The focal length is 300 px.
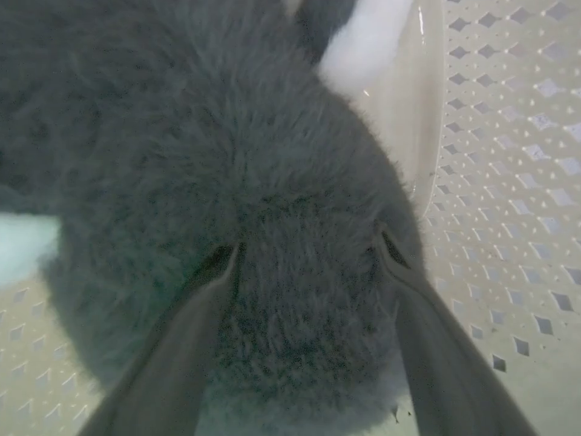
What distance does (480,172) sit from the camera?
150mm

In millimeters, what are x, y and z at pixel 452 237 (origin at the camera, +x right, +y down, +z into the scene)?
(94, 11, 167)

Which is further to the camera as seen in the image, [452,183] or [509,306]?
[452,183]

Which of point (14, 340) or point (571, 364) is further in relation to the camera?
point (14, 340)

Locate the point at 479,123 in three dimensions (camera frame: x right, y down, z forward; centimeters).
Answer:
(9.6, -4.8, 14.3)

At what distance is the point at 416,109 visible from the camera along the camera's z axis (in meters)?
0.174

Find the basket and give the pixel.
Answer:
(533, 152)

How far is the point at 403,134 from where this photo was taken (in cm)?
18.4

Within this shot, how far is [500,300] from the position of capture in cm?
13.3

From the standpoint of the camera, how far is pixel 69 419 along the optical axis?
149 millimetres

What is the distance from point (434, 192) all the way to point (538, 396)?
117 millimetres

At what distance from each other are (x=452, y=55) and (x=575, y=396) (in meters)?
0.159

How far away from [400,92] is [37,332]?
0.785ft

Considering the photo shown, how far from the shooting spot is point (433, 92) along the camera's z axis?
0.164 m

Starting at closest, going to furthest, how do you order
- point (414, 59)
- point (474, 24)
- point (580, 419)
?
point (580, 419) < point (474, 24) < point (414, 59)

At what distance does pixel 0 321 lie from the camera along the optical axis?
0.155 m

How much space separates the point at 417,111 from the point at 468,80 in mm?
36

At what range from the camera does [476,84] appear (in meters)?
0.137
